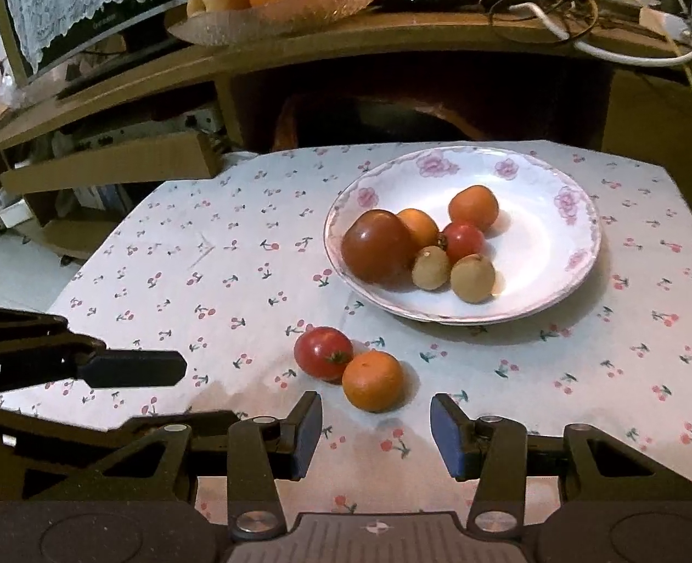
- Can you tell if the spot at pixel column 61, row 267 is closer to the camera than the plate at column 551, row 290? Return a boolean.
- false
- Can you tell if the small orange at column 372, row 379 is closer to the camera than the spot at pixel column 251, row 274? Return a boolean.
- true
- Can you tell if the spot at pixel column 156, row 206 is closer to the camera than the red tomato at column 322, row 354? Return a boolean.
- false
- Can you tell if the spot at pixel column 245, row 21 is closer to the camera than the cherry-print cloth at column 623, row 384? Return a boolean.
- false
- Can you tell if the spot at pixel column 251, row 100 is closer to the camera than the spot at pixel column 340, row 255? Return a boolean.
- false
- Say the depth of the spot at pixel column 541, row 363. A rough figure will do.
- approx. 20 cm
